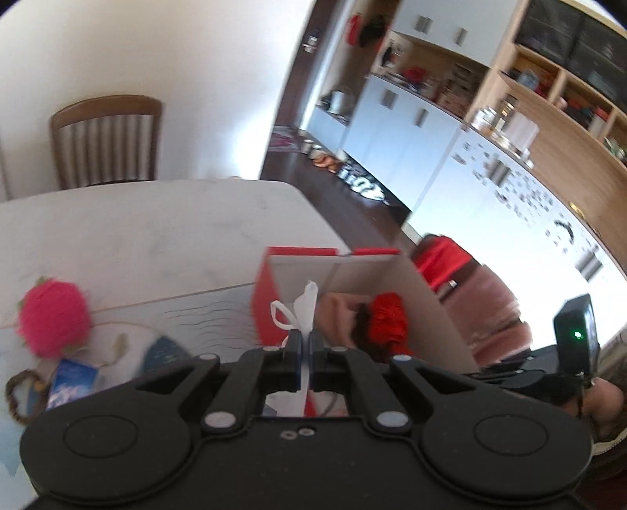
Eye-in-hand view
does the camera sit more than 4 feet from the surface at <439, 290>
no
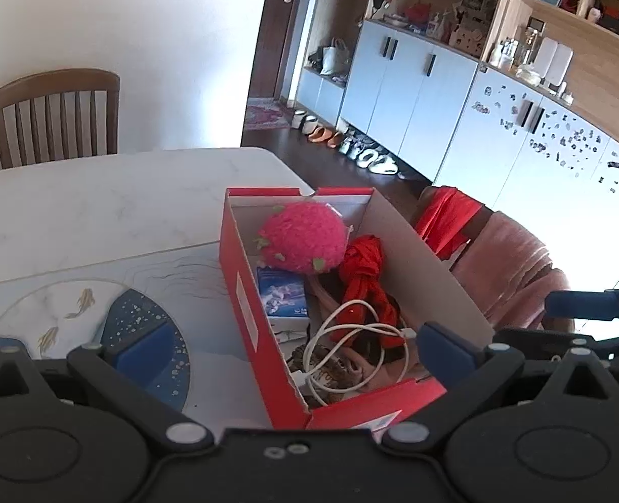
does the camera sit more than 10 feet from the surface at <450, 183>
no
